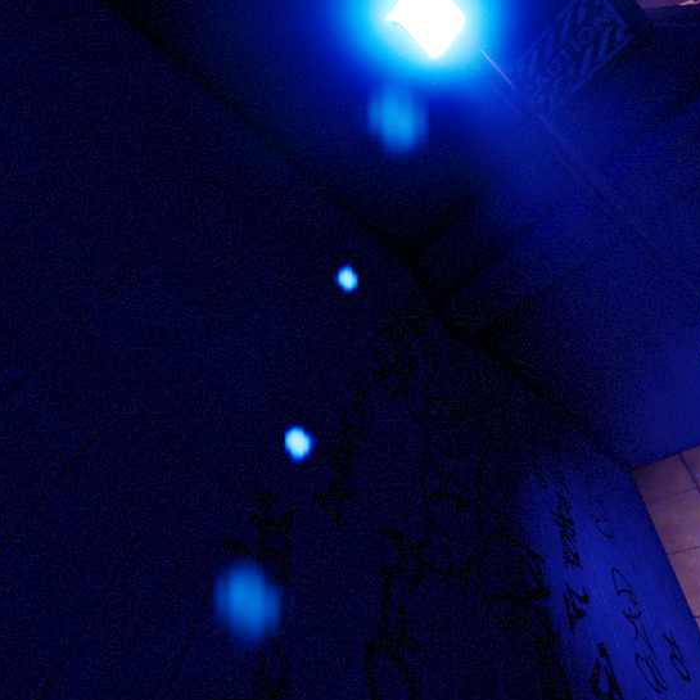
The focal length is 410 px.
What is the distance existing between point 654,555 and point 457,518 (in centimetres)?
359

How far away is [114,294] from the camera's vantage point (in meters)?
2.19

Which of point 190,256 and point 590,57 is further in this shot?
point 590,57

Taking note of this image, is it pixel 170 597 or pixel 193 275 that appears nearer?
pixel 170 597

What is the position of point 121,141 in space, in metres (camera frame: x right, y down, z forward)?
(-1.70, -1.54, 2.95)

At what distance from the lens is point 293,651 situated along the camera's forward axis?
1.78 m

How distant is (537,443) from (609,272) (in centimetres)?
199

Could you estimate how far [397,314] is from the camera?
168 inches

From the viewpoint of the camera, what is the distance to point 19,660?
48.4 inches

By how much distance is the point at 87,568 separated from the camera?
1.47 m

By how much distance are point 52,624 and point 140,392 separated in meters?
0.97

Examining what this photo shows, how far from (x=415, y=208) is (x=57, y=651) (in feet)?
15.7

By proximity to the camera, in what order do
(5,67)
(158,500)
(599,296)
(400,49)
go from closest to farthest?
1. (400,49)
2. (158,500)
3. (5,67)
4. (599,296)

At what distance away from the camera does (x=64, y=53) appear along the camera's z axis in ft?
10.2

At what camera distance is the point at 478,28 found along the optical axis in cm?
234

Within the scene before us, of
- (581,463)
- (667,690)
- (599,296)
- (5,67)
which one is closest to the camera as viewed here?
(5,67)

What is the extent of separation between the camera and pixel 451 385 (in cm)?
414

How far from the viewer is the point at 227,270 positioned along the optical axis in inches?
115

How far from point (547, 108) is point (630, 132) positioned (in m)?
0.76

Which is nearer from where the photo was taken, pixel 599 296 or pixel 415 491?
pixel 415 491

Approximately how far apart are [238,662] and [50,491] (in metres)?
1.00

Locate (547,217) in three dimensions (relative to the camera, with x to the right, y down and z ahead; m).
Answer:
(1.97, -1.32, 4.24)

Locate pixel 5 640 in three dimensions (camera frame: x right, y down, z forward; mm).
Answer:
(-1084, 913, 1232)
